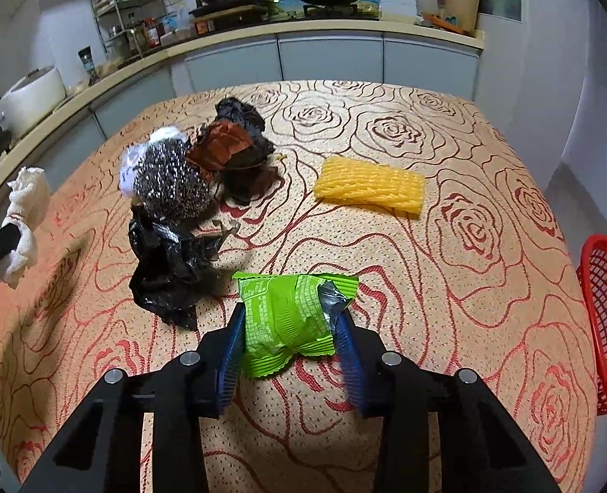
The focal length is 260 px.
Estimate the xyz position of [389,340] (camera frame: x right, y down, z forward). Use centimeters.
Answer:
(4.4, 4.7, 12.0)

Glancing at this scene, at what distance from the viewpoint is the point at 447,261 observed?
0.146m

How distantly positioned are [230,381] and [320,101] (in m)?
0.347

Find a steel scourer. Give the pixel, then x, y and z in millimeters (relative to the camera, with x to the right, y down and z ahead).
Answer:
[172, 184], at (-83, -40, 147)

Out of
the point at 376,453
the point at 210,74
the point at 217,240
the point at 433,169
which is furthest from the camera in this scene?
the point at 210,74

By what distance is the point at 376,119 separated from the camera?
27.1cm

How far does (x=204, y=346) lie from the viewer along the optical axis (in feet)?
0.274

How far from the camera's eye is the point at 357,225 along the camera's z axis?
0.559 ft

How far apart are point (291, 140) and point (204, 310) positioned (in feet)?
0.614

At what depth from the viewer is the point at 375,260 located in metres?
0.152

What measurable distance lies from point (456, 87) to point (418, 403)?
1080 millimetres

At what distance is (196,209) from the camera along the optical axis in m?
0.169

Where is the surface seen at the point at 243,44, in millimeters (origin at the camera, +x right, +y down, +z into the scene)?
(-201, -714, 701)

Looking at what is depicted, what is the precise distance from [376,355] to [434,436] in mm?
63

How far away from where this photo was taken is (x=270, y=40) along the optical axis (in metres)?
0.691

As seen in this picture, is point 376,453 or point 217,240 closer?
point 376,453

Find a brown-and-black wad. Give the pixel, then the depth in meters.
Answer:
[235,154], 0.158 meters

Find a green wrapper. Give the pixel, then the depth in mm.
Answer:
(289,315), 105 mm

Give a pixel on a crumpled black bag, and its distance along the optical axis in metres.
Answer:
[170,269], 0.120 metres

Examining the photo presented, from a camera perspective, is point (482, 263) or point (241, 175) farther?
point (241, 175)

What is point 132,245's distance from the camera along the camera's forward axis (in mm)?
128

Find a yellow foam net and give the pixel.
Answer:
(371, 184)
